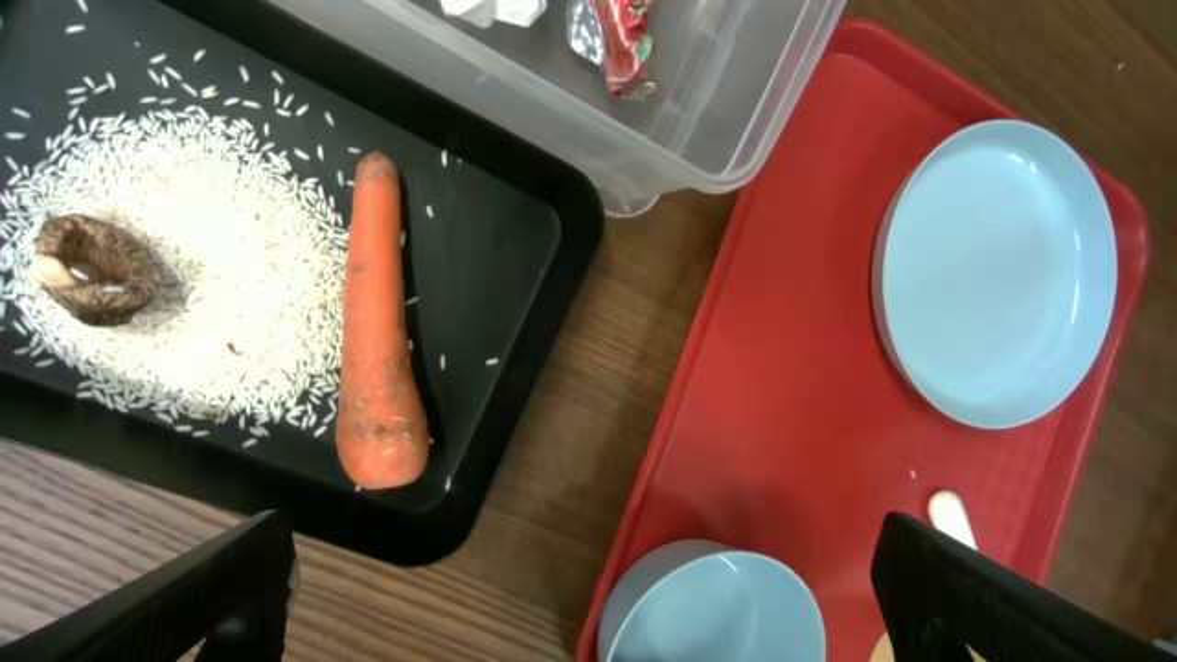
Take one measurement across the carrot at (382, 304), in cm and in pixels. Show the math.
Physical size: about 14.5 cm
Edges: (382, 155), (382, 488)
Apparent size = 488 - 155 = 333 px
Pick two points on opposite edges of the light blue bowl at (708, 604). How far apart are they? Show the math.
Physical size: about 10.5 cm
Edges: (607, 601), (815, 601)
Apparent size = 815 - 607 = 208 px
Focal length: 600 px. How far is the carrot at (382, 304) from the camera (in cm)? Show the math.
Depth = focal length * physical size / apparent size = 600 * 14.5 / 333 = 26.1 cm
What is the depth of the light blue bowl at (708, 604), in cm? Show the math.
Depth = focal length * physical size / apparent size = 600 * 10.5 / 208 = 30.3 cm
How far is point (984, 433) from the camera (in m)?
0.385
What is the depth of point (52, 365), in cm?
24.2
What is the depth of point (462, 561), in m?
0.297
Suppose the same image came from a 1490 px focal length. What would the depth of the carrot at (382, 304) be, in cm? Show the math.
Depth = focal length * physical size / apparent size = 1490 * 14.5 / 333 = 64.9 cm
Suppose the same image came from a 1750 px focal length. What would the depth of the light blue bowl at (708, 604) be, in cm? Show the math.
Depth = focal length * physical size / apparent size = 1750 * 10.5 / 208 = 88.3 cm
